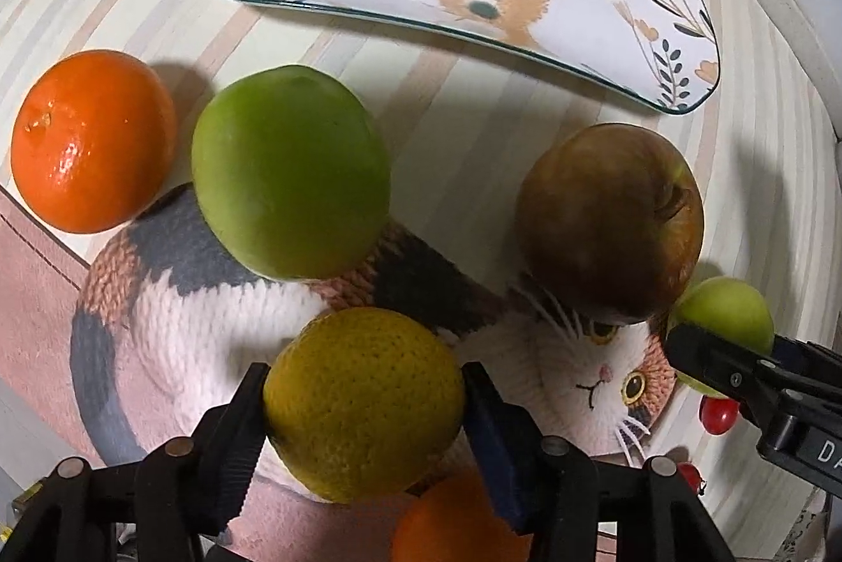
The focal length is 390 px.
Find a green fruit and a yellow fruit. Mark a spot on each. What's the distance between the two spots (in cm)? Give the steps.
Green fruit: at (288, 154), depth ~ 8.4 cm
Yellow fruit: at (362, 396), depth ~ 8.6 cm
Offset across the image ~ 5.7 cm
Depth offset = 8.6 - 8.4 = 0.2 cm
Distance = sqrt(offset across the image**2 + depth offset**2) = sqrt(5.7**2 + 0.2**2) = 5.7 cm
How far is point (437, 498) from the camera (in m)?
0.11
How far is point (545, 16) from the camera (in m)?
0.13
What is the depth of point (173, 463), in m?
0.07
